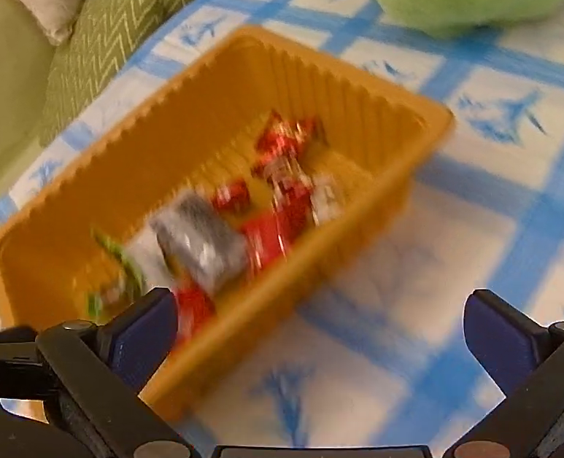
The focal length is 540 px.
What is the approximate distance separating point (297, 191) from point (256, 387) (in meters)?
0.126

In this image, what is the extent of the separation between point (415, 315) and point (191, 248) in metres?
0.143

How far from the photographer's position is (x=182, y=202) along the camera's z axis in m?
0.373

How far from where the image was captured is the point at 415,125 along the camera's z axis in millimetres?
288

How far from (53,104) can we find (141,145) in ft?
2.728

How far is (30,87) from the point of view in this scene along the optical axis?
3.904ft

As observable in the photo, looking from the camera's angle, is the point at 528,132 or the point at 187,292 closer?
the point at 187,292

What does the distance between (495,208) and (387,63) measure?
0.167 meters

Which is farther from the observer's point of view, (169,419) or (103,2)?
(103,2)

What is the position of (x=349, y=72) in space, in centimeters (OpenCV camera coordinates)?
(4.1, -9.5, 32.1)

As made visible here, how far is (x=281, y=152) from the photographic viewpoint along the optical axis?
0.370 meters

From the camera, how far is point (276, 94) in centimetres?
40.6

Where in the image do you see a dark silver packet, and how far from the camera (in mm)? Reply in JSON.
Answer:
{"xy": [199, 243], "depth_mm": 340}

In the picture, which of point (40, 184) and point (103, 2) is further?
point (103, 2)

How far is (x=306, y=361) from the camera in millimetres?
292

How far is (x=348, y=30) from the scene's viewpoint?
1.497ft

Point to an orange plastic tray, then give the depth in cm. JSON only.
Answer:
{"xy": [206, 71], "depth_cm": 39.7}

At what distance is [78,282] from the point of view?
39.9 centimetres

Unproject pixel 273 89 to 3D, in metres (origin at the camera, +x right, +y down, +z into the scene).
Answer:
(-0.007, -0.105, 0.404)
